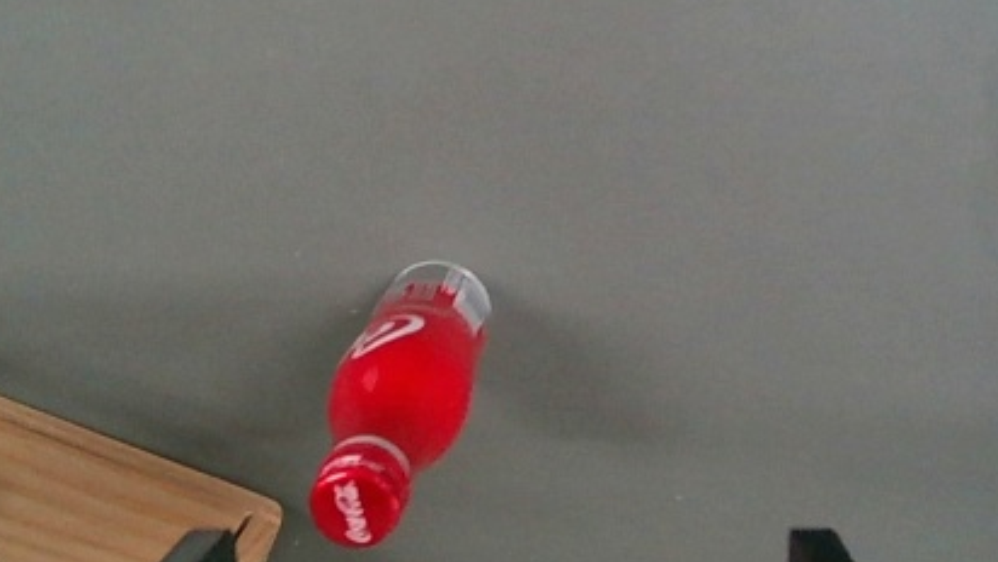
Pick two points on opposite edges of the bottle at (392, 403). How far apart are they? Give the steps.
Actual size ~ 4.9 cm
Opposite edges: (332, 386), (462, 423)
Apparent size = sqrt((462 - 332)**2 + (423 - 386)**2) = 135 px
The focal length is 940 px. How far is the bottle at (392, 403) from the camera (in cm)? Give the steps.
Distance = focal length * actual size / apparent size = 940 * 4.9 / 135 = 34.1 cm
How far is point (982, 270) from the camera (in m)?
0.460
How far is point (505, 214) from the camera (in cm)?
44.9
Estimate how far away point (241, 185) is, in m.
0.444
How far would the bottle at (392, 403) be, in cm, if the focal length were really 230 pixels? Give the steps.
Distance = focal length * actual size / apparent size = 230 * 4.9 / 135 = 8.3 cm
